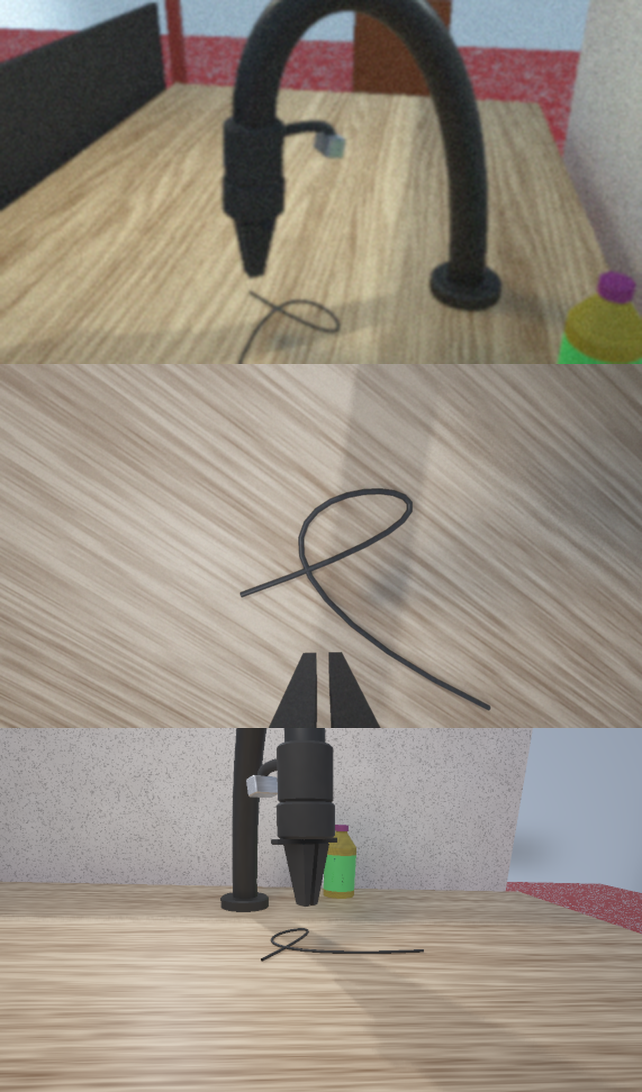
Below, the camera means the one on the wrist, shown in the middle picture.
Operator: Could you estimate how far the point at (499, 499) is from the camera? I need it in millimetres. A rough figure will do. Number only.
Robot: 194
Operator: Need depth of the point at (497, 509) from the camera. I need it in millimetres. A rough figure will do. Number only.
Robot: 196
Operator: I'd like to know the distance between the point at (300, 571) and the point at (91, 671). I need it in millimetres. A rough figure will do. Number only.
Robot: 182
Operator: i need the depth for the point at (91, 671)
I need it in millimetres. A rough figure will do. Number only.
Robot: 220
